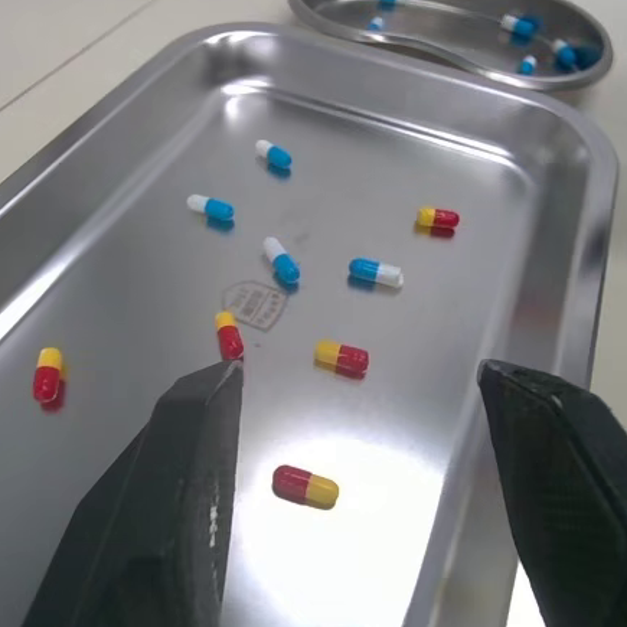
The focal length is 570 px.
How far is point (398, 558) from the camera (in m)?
0.156
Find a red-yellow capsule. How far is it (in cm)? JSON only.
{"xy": [304, 486], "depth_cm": 16.3}
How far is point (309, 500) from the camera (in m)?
0.163
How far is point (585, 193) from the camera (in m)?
0.222
